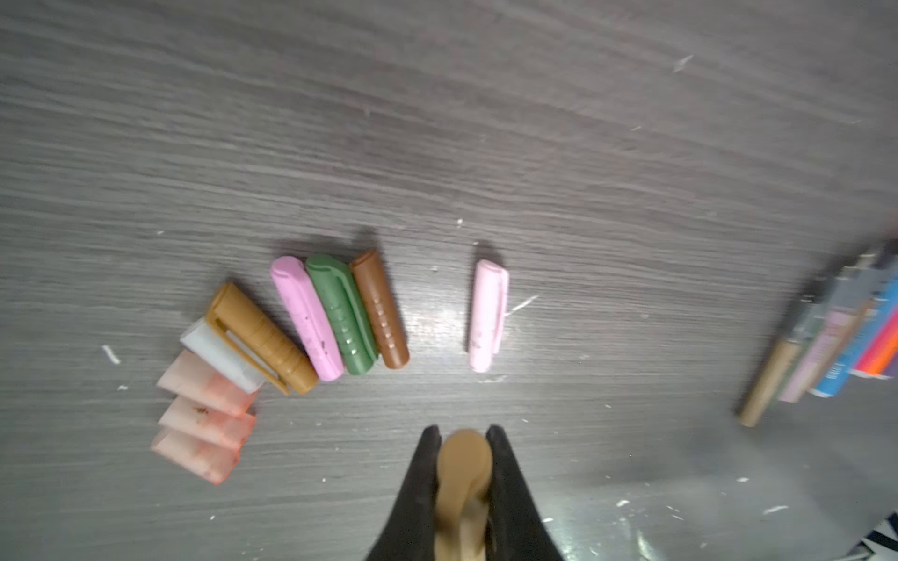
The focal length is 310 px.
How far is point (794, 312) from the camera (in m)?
0.214
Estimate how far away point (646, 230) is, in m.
0.164
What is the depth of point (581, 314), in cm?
18.0
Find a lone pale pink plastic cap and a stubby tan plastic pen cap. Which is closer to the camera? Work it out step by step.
Lone pale pink plastic cap: pixel (488, 316), depth ≈ 15.6 cm
Stubby tan plastic pen cap: pixel (461, 467), depth ≈ 7.3 cm
Compare the depths: 7.3 < 15.6
Closer to the camera: stubby tan plastic pen cap
